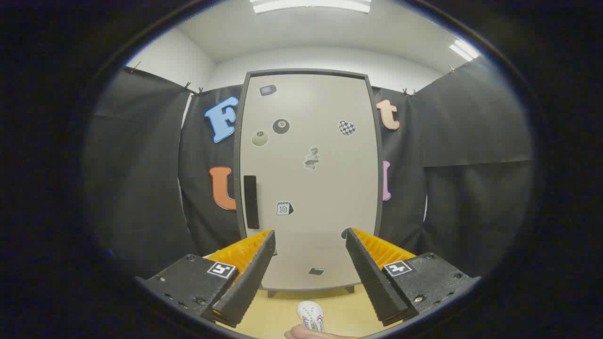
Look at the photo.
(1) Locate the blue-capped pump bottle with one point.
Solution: Not in frame.
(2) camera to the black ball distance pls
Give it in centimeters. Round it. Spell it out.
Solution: Thirty-six centimetres.
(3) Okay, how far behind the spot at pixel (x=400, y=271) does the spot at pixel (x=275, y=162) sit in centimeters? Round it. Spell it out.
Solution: Thirty centimetres.
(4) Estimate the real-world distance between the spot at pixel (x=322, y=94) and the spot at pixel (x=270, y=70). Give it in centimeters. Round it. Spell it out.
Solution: Eighteen centimetres.
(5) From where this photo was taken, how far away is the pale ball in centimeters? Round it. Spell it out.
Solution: Thirty-six centimetres.
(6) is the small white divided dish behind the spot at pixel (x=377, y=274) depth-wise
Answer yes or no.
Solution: Small white divided dish not found.
